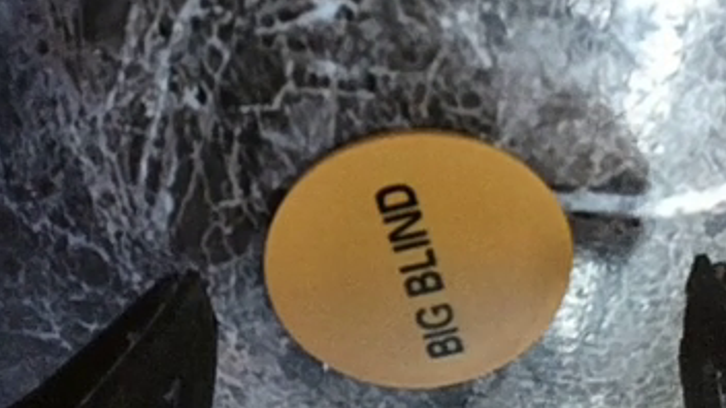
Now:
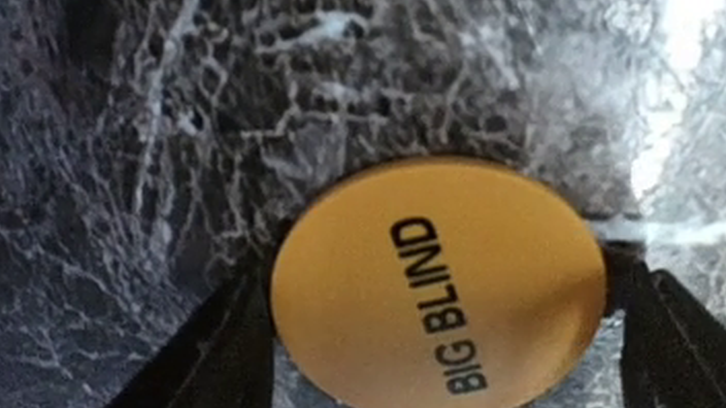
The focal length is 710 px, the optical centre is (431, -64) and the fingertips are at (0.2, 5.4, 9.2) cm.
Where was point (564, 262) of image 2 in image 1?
[535, 230]
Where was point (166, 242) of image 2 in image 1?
[167, 212]
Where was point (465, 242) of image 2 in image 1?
[443, 208]
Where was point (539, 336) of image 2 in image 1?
[512, 302]
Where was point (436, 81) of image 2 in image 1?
[417, 60]
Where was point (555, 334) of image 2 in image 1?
[527, 300]
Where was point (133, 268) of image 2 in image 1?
[135, 238]
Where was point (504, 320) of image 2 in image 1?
[479, 285]
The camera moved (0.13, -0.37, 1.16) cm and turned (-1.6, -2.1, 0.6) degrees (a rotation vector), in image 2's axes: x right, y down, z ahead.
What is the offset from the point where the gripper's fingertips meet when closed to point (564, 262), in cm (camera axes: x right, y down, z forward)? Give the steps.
In image 1: (535, 230)
Lens distortion: too large to triangulate
Depth by eye ≈ 9.1 cm
Right of the camera ≈ 1.9 cm
Down from the camera ≈ 4.6 cm
From the fingertips = (right, down, depth) - fingertips = (1.9, 4.6, 9.1) - (0.2, 5.4, 9.2) = (1.7, -0.8, -0.1) cm
Would the fingertips close on that exact spot? yes
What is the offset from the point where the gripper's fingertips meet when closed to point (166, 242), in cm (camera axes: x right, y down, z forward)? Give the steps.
In image 1: (167, 212)
Lens distortion: too large to triangulate
Depth by eye ≈ 9.3 cm
Right of the camera ≈ -3.9 cm
Down from the camera ≈ 4.5 cm
From the fingertips = (right, down, depth) - fingertips = (-3.9, 4.5, 9.3) - (0.2, 5.4, 9.2) = (-4.1, -0.9, 0.1) cm
Would the fingertips close on that exact spot? maybe
